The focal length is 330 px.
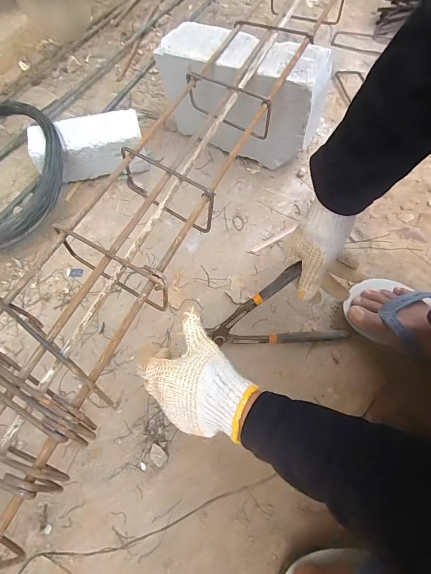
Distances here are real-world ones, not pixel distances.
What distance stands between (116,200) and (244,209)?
0.817ft

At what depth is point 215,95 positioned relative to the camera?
22.37 inches

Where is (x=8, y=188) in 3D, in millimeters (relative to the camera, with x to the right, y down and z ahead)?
(-402, -192, 607)

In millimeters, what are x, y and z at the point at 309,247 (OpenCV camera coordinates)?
(111, -47, 393)

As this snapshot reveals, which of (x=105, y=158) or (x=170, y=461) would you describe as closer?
(x=170, y=461)

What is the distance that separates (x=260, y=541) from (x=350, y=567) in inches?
3.90

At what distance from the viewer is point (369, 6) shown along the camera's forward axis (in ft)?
3.118

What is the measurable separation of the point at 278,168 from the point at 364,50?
471 mm

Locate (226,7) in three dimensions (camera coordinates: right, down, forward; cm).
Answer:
(3.0, -80.1, 89.3)

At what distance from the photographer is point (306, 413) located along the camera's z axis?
324 mm

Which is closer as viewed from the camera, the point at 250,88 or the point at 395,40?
the point at 395,40

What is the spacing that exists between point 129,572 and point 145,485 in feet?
0.274

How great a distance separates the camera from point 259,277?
0.563 meters

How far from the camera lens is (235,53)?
50.7cm

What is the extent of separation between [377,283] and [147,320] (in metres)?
0.363

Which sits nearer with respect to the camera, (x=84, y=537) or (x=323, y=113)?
(x=84, y=537)

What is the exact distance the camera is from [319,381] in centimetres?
49.3

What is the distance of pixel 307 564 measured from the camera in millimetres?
391

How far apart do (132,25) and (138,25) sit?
16mm

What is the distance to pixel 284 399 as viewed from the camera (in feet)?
1.089

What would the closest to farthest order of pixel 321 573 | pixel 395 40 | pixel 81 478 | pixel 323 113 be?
pixel 395 40
pixel 321 573
pixel 81 478
pixel 323 113

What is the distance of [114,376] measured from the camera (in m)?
0.479

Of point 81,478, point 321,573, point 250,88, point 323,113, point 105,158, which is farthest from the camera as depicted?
point 323,113
